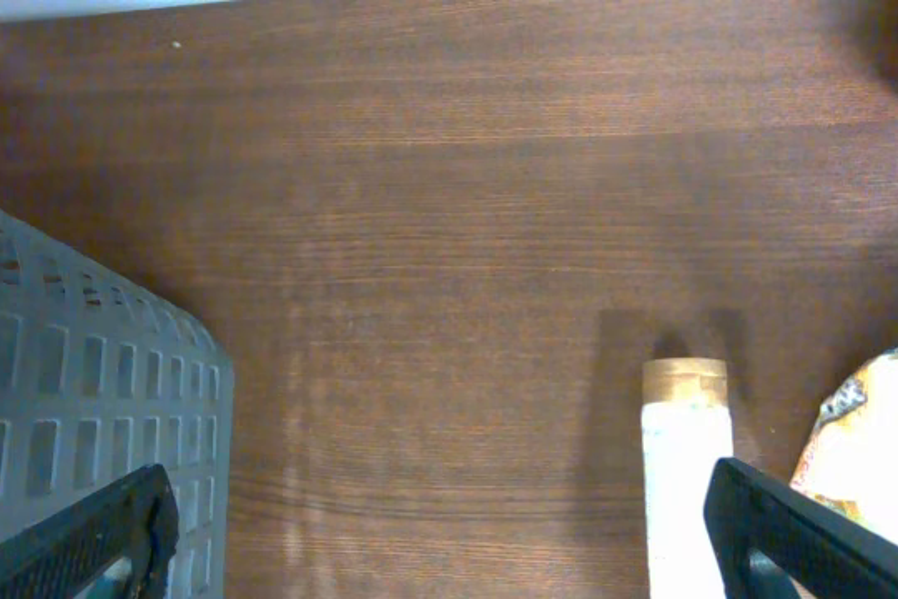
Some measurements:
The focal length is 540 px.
1. How far laterally do the gripper fingers have to travel to be aligned with the grey slotted basket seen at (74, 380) (metres)?
0.151 left
